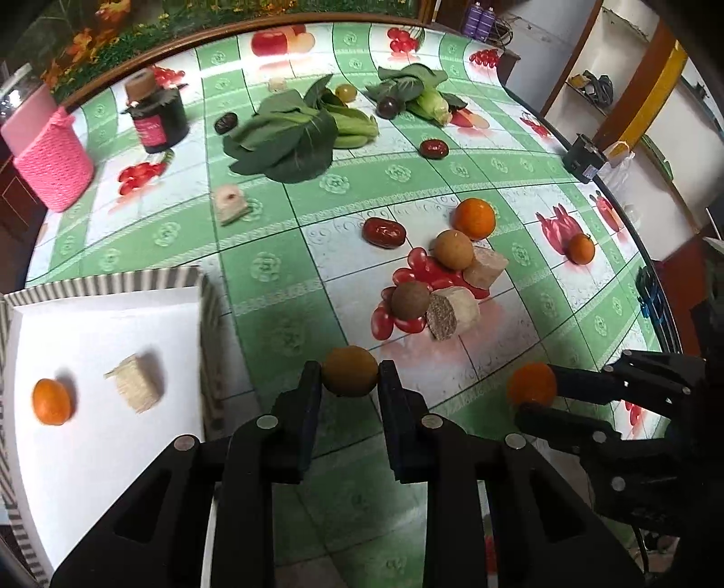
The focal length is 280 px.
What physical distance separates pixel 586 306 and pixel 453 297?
0.576 ft

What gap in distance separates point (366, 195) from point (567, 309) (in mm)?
199

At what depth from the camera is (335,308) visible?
0.547 feet

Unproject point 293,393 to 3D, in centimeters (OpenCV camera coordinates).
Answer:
(-2.0, 3.5, 9.6)

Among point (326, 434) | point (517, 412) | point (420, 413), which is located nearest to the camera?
point (420, 413)

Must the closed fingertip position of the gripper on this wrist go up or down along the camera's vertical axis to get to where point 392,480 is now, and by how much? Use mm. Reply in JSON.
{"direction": "down", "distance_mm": 67}

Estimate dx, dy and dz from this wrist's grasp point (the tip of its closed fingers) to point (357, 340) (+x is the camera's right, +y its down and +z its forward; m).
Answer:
(0.005, -0.009, 0.030)

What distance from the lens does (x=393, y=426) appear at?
0.080 metres

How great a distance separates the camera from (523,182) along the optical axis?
0.250 meters

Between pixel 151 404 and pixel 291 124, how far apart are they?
0.753 feet

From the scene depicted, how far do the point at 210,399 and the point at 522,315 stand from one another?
210mm

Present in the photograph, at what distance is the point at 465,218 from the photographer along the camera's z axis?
0.604 feet

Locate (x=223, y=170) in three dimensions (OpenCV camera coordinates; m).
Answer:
(-0.108, -0.109, 0.206)

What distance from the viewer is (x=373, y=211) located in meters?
0.200

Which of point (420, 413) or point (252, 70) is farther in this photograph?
point (252, 70)

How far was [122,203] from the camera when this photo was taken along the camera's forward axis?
0.185 metres

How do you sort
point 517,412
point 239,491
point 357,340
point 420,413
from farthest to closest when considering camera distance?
point 357,340 → point 517,412 → point 420,413 → point 239,491

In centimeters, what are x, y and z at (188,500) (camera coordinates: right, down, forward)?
(-3.9, 5.0, 4.6)

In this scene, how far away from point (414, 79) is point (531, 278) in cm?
25.8

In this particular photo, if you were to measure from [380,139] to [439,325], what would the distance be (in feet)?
0.633

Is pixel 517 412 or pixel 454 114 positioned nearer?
pixel 517 412

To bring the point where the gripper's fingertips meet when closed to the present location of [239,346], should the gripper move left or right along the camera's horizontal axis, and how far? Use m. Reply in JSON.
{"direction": "left", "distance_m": 0.063}

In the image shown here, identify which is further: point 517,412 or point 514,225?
point 514,225

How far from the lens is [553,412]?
0.324 ft

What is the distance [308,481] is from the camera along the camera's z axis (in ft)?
0.412

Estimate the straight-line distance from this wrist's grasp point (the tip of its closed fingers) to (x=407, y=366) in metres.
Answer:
0.044

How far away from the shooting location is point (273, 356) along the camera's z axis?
0.497 feet
